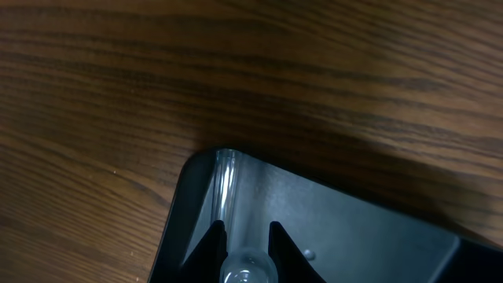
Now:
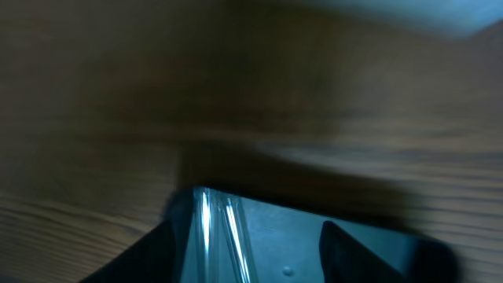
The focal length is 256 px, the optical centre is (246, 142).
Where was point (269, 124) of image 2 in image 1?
[319, 83]
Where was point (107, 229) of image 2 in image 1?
[111, 182]
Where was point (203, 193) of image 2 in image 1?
[228, 157]
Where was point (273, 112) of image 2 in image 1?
[326, 69]
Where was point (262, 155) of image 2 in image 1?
[303, 120]
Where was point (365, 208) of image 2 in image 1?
[414, 200]
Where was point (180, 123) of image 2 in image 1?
[208, 67]
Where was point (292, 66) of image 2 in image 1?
[362, 10]
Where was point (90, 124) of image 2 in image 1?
[99, 56]
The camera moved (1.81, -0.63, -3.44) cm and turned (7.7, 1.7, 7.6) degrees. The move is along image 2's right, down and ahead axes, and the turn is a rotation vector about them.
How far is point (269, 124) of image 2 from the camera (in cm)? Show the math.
Same point in image 1: (319, 83)
Lens distortion: small
Corrected for the turn = (319, 83) rotated by (-7.7, -1.7, -7.6) degrees = (303, 110)
Shift in x = 303 - 269 = 34 px
Pixels from centre = 303 - 246 = 57 px
Depth = (focal length × move right - pixels from centre × move ahead) / shift = (256 × 1.81 - 57 × (-3.44)) / 34 = (463.36 - (-196.08)) / 34 = 659.44 / 34 = 19.4 cm
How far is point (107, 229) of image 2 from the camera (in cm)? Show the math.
Same point in image 1: (111, 182)
Lens distortion: small
Corrected for the turn = (111, 182) rotated by (-7.7, -1.7, -7.6) degrees = (105, 238)
Shift in y = 238 - 229 = 9 px, too small to triangulate
Depth by eye ≈ 21.2 cm
